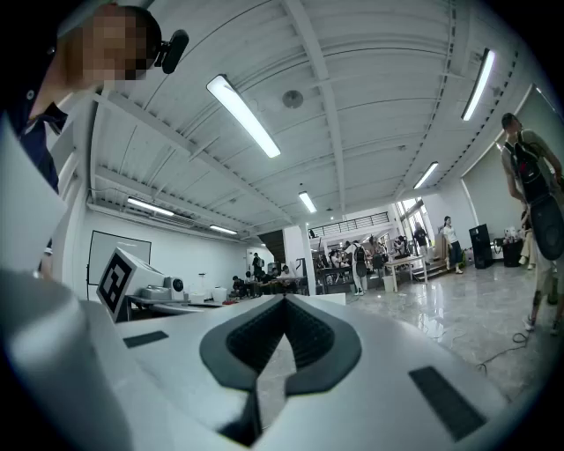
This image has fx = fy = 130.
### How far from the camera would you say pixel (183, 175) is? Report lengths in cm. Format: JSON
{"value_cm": 214.6}

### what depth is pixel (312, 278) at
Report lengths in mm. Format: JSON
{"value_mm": 4456}

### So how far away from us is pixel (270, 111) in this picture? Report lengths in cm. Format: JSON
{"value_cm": 136.6}

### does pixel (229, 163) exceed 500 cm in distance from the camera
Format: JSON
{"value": false}

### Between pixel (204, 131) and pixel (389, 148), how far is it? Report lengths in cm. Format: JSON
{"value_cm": 318.4}

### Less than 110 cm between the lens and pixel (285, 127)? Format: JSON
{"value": false}

